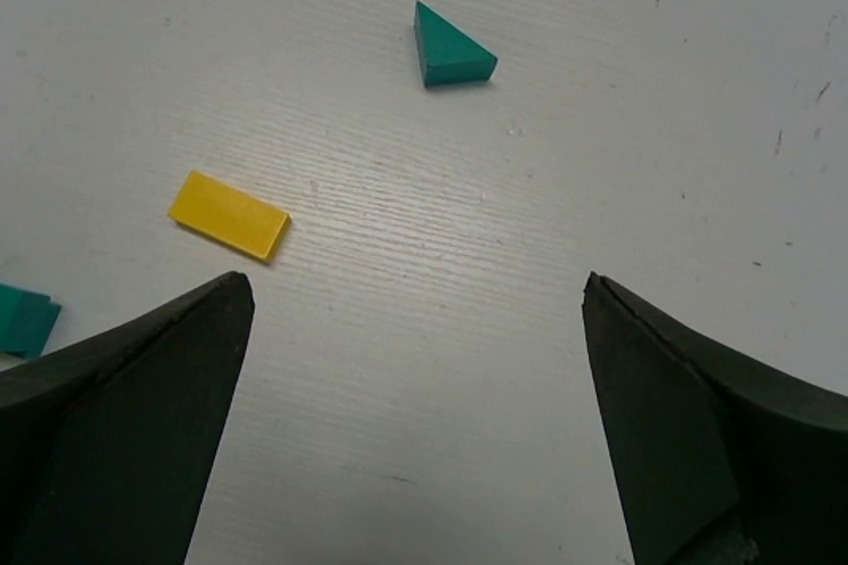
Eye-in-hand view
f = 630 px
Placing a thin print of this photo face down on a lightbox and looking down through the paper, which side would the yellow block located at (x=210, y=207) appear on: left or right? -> Right.
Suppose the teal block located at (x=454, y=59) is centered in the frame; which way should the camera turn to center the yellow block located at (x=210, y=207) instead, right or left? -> Left.
